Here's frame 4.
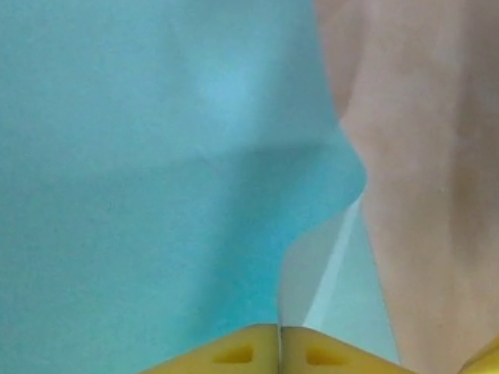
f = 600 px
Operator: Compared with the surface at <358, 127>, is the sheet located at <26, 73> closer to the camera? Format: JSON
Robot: {"estimate": true}
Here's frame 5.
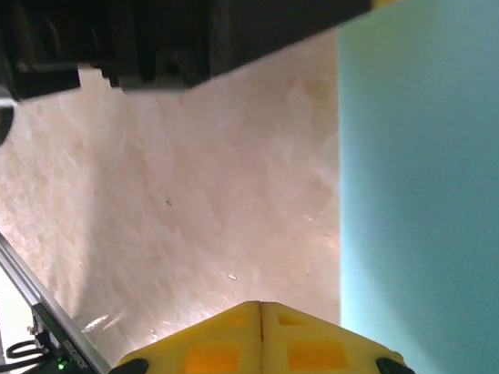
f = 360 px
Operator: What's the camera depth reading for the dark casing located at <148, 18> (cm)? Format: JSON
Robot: {"estimate_cm": 7.7}
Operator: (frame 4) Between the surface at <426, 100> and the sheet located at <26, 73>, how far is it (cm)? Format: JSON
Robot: {"estimate_cm": 9.5}
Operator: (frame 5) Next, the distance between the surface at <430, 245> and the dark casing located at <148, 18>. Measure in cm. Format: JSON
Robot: {"estimate_cm": 10.4}
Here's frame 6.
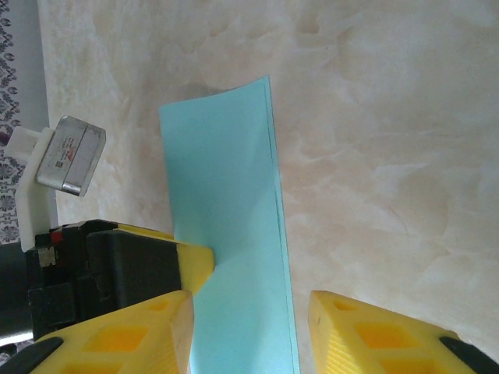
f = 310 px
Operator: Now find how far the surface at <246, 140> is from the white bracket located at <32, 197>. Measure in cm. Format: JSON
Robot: {"estimate_cm": 12.4}
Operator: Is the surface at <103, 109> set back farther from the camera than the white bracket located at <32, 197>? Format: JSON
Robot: {"estimate": true}
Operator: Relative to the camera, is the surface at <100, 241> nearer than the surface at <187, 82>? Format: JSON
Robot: {"estimate": true}
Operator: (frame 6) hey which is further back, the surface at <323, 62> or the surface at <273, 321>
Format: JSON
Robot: {"estimate": "surface at <273, 321>"}
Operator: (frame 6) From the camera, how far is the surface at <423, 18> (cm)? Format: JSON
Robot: {"estimate_cm": 11.5}
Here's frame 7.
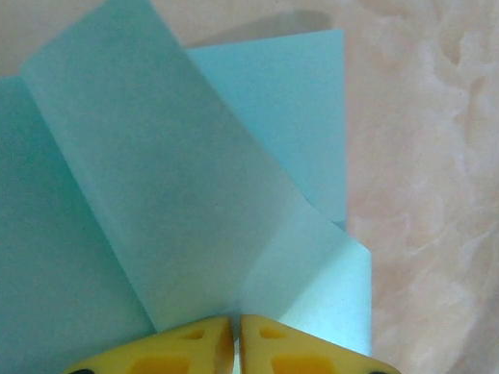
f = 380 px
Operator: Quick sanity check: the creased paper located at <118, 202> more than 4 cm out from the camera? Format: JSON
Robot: {"estimate": true}
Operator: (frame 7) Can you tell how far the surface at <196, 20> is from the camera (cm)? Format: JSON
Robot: {"estimate_cm": 7.0}
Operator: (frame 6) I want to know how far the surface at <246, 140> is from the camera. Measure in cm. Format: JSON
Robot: {"estimate_cm": 19.0}
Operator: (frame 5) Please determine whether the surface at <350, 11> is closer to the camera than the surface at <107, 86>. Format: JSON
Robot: {"estimate": true}
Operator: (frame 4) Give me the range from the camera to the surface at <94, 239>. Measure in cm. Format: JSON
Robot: {"estimate_cm": 10.8}
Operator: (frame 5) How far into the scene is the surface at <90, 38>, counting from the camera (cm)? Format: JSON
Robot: {"estimate_cm": 7.3}
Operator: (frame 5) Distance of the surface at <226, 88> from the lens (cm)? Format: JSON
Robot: {"estimate_cm": 15.9}
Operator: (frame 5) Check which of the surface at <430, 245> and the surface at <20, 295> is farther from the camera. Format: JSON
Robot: {"estimate": "surface at <20, 295>"}
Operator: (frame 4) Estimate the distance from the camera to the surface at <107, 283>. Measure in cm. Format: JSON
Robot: {"estimate_cm": 10.9}
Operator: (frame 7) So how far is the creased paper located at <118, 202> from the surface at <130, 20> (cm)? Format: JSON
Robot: {"estimate_cm": 3.1}
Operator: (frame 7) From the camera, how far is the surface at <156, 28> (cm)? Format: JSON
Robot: {"estimate_cm": 6.6}
